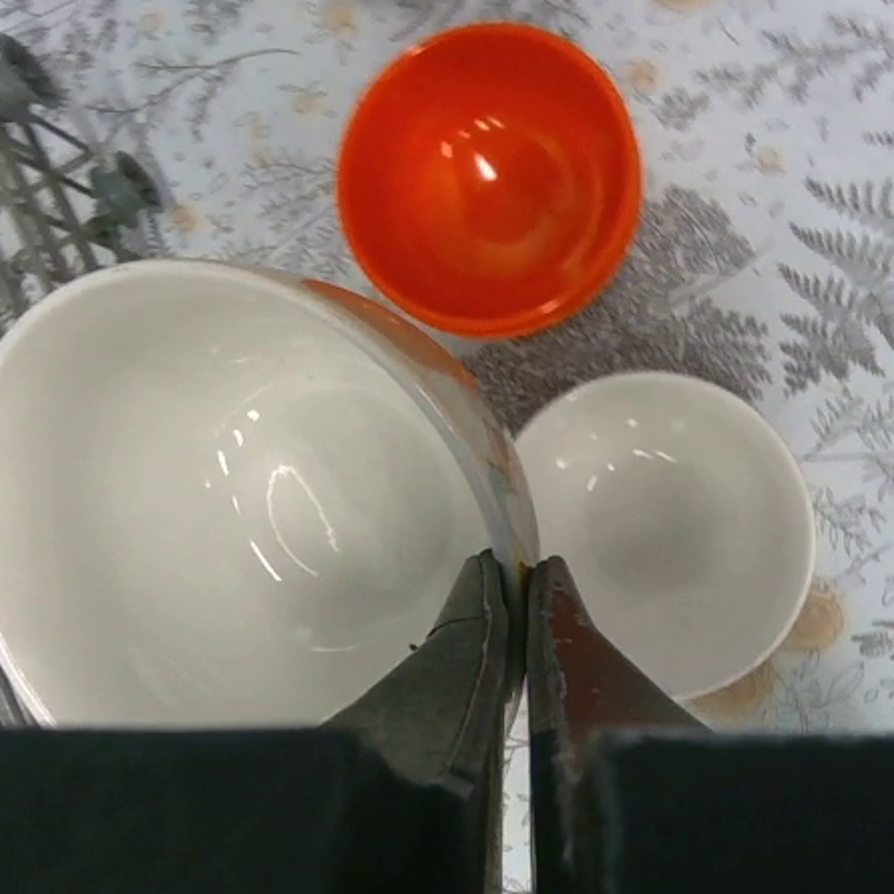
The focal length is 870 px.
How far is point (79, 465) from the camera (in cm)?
17.2
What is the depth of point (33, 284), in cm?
41.8
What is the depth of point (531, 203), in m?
0.341
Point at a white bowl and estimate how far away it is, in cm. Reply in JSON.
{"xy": [667, 489], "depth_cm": 34.5}
